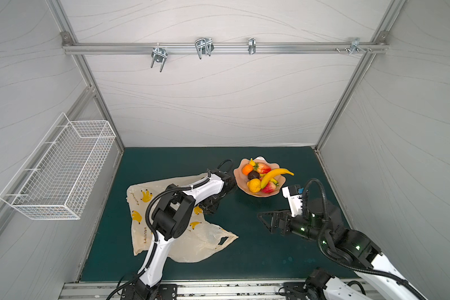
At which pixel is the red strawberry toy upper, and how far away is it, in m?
(262, 168), 1.042 m
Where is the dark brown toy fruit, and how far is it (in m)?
(254, 174), 1.055 m
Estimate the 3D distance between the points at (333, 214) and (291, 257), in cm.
44.0
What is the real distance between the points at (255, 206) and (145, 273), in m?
0.581
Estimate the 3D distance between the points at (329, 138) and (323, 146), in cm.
6.2
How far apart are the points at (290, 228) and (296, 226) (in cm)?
1.9
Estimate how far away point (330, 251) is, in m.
0.500
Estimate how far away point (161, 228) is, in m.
0.594
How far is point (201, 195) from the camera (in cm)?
61.4
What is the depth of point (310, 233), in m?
0.560
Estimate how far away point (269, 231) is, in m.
0.604
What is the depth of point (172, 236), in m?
0.560
